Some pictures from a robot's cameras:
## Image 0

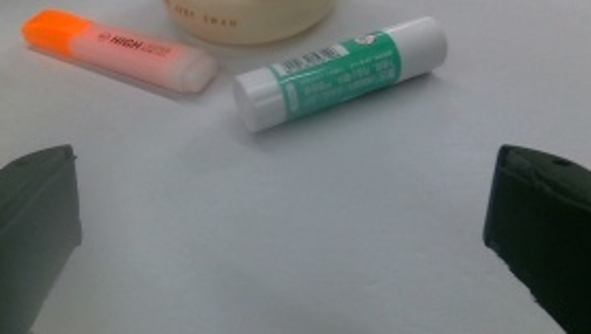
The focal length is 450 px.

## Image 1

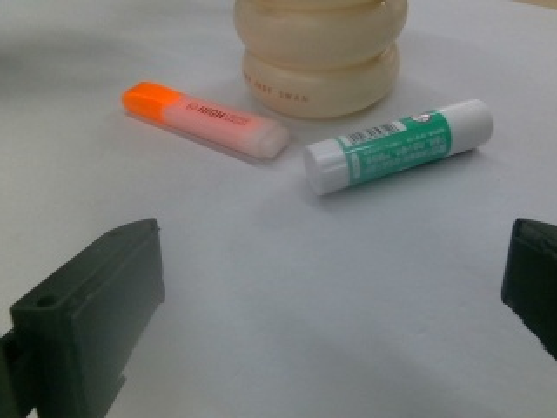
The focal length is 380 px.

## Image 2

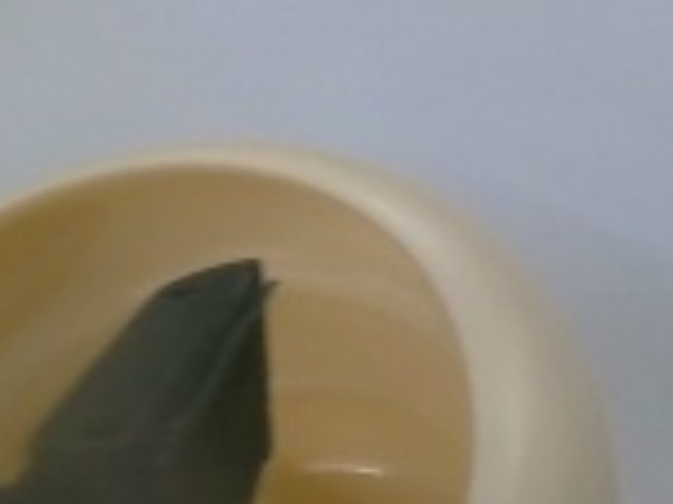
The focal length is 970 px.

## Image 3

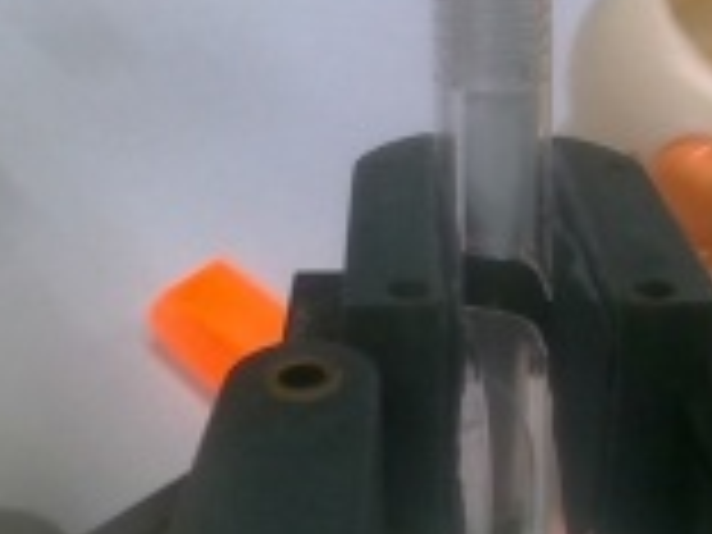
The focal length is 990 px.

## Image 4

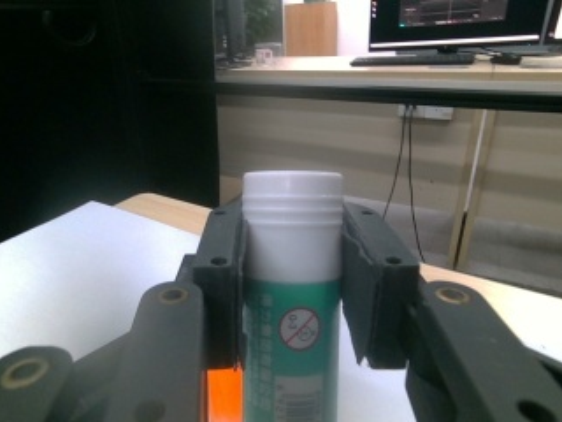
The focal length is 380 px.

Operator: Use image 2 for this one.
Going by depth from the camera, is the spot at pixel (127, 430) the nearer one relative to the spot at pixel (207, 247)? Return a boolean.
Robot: true
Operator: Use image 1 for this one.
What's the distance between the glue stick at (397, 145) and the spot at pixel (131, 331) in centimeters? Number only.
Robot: 14.3
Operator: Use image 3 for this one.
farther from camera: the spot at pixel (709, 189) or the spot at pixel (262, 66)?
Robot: spot at pixel (262, 66)
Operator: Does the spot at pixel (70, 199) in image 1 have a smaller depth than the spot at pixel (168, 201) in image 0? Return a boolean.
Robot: false
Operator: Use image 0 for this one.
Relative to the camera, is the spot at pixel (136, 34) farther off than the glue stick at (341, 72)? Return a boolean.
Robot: true
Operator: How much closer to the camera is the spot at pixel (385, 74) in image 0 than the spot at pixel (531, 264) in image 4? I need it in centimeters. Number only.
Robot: 130.8
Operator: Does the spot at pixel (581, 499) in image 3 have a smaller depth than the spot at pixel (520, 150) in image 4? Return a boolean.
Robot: true
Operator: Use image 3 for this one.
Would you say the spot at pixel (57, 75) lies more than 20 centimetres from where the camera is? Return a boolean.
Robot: true
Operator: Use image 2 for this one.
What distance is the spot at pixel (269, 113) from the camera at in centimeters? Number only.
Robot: 27.0
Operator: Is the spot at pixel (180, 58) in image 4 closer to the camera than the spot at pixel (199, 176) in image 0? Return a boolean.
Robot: false
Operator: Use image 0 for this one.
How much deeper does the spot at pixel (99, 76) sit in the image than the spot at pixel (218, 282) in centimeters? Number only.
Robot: 7.0
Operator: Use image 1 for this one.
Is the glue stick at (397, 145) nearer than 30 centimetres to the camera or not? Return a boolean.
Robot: true
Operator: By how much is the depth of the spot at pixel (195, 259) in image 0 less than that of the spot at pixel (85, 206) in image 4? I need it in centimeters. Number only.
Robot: 41.3
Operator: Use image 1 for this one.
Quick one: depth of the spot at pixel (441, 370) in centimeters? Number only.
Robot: 12.7
